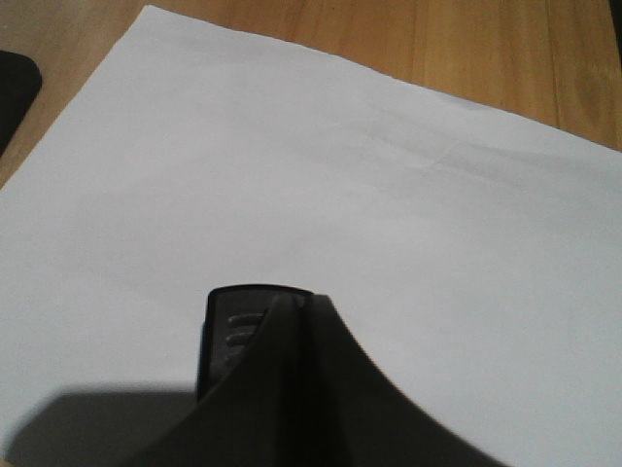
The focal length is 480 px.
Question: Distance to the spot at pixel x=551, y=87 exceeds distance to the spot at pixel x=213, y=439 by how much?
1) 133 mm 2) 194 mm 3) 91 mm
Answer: 2

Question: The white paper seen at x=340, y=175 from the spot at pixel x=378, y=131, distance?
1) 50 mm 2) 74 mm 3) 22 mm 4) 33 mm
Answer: 4

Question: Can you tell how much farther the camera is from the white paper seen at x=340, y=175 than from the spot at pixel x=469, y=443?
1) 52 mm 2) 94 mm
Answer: 1

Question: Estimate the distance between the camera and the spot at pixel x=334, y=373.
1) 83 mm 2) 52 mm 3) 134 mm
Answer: 1

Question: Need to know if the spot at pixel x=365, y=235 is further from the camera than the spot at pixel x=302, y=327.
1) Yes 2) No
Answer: 1

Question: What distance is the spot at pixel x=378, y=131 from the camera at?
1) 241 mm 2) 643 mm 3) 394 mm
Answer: 1

